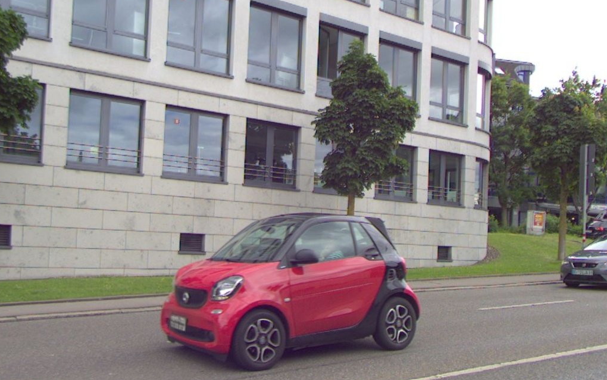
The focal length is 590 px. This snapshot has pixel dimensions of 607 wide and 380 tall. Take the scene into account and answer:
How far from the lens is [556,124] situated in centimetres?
2313

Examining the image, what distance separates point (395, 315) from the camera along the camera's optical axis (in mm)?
6815

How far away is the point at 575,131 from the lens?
2243 centimetres

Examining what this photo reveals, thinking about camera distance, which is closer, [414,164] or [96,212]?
[96,212]

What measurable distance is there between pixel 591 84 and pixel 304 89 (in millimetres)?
42949

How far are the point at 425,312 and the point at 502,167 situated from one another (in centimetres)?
4757

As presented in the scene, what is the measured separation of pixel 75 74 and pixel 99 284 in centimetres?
585

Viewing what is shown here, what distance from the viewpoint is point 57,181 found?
14.5m

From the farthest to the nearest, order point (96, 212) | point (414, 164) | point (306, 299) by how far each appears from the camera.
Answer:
point (414, 164) > point (96, 212) > point (306, 299)

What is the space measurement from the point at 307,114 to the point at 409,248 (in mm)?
12814

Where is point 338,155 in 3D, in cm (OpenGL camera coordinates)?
(98, 95, -1695)

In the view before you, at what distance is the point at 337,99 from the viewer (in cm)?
1670

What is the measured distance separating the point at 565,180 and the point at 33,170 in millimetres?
19068

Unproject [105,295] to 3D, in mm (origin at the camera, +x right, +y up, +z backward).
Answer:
(-3853, -1965, -10993)

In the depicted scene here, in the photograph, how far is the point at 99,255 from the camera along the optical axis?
49.6 ft

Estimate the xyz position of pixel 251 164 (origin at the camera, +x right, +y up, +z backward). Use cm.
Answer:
(-196, 90, -2162)

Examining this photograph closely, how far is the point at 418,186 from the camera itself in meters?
22.6

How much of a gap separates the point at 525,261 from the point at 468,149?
194 inches

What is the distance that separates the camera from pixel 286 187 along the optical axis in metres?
18.9

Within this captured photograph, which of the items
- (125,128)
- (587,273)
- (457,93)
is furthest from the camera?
(457,93)

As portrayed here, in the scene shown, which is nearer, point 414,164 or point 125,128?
point 125,128

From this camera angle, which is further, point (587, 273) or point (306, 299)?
point (587, 273)

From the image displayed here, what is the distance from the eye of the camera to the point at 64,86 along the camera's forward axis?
14.7 metres
